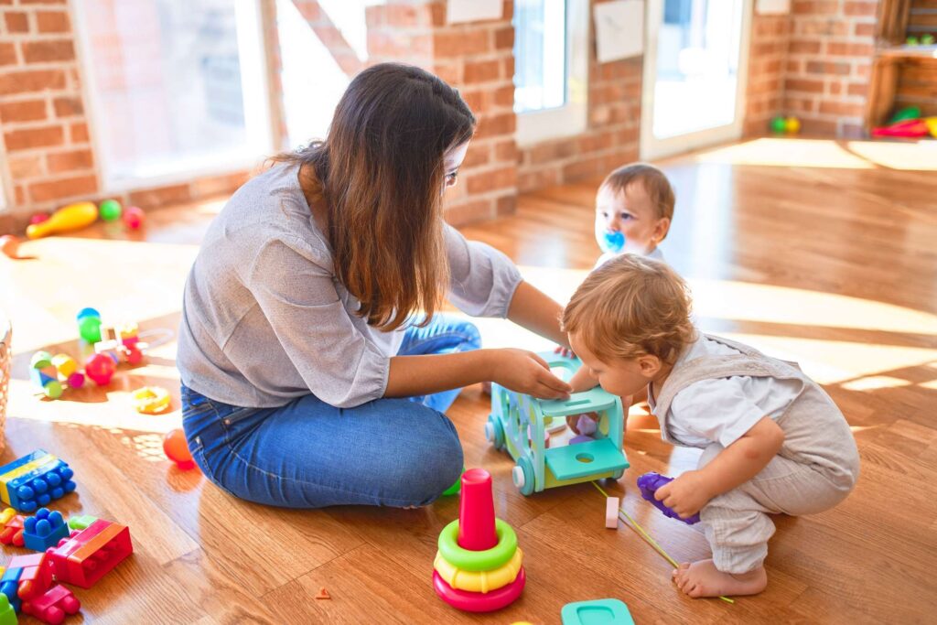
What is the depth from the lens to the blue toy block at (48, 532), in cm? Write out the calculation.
Edge pixels: (22, 533), (69, 533)
Physical size parallel to the image plane ≈ 7.0 cm
Size in the image = 69 − 22 = 47 px
Focal length ≈ 890 px
Depth = focal length × physical size ÷ size in the image = 890 × 7.0 ÷ 47 = 132.6 cm
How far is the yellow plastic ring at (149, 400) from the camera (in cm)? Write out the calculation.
Edge pixels: (132, 400), (171, 400)
Physical size parallel to the image plane ≈ 7.7 cm
Size in the image = 171 − 132 = 39 px
Depth = focal length × physical size ÷ size in the image = 890 × 7.7 ÷ 39 = 175.7 cm
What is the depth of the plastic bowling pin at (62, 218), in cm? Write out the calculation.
Edge pixels: (25, 230), (98, 210)
Physical size parallel to the image plane ≈ 24.2 cm
Size in the image = √((98 − 25)² + (230 − 210)²) = 76 px
Depth = focal length × physical size ÷ size in the image = 890 × 24.2 ÷ 76 = 283.4 cm
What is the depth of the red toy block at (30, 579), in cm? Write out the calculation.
Edge pixels: (0, 579), (54, 579)
Physical size parallel to the image plane ≈ 7.2 cm
Size in the image = 54 − 0 = 54 px
Depth = focal length × physical size ÷ size in the image = 890 × 7.2 ÷ 54 = 118.7 cm
